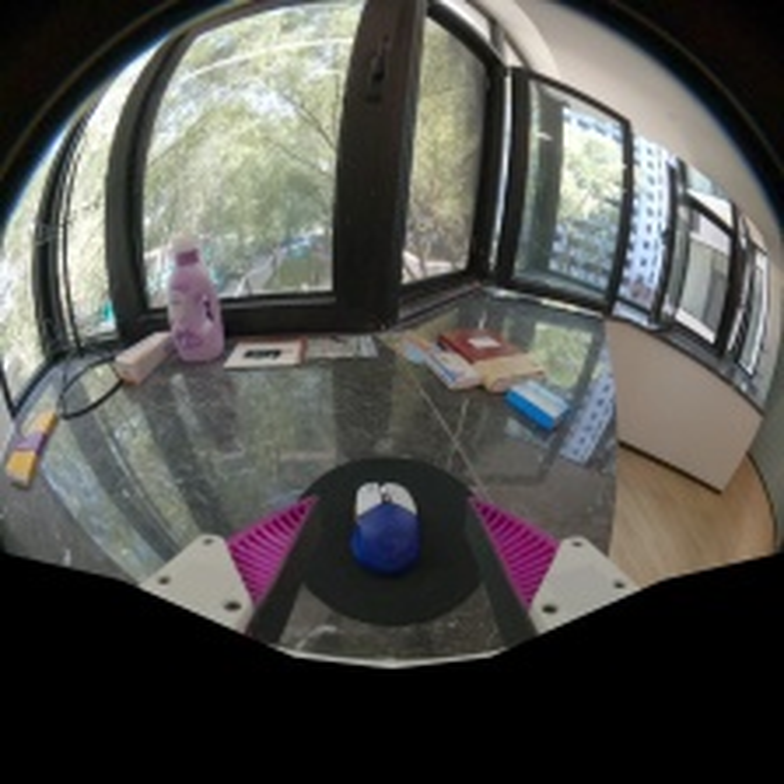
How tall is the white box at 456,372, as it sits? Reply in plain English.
Its top is 0.022 meters up.
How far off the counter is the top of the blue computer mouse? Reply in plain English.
It reaches 0.040 meters.
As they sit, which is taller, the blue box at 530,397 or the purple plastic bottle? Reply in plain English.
It's the purple plastic bottle.
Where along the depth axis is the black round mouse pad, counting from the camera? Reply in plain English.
Somewhere near 0.257 meters.
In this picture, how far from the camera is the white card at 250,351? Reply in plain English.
I'd estimate 0.605 meters.
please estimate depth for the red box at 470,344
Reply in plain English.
I'd say 0.640 meters.
